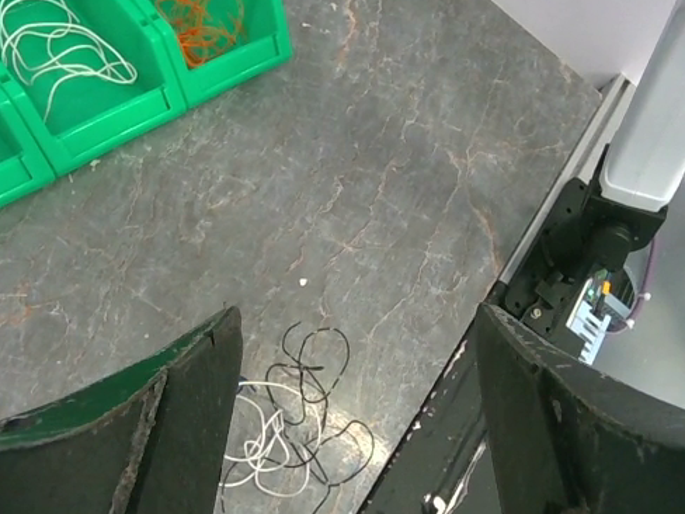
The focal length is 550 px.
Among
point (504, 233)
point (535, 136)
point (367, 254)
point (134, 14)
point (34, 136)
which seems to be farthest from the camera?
point (535, 136)

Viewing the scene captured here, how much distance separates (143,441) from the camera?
0.083 meters

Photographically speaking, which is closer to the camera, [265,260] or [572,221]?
[265,260]

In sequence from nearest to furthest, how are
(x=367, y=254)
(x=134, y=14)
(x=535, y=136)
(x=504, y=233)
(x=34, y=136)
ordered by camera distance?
(x=34, y=136) → (x=134, y=14) → (x=367, y=254) → (x=504, y=233) → (x=535, y=136)

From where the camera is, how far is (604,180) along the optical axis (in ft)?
1.412

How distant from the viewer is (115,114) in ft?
1.459

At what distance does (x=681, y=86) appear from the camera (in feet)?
1.110

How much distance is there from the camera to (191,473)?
107 millimetres

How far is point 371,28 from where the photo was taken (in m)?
0.616

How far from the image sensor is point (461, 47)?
650 mm

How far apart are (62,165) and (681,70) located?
17.36 inches

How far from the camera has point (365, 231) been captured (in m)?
0.528

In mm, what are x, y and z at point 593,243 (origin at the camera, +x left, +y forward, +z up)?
(-225, 482, 12)

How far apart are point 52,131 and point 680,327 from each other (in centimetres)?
66.4

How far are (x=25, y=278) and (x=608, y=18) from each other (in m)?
0.703

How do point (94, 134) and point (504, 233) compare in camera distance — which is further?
point (504, 233)

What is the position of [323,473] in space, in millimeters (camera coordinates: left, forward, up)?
(15, 442, -173)

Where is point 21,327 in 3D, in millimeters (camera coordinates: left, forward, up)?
(237, 415, -52)

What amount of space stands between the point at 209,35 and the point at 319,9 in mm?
152

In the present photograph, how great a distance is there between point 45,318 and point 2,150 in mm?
143

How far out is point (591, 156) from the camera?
25.73 inches

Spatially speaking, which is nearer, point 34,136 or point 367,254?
point 34,136

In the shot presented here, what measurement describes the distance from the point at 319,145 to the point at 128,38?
0.626ft
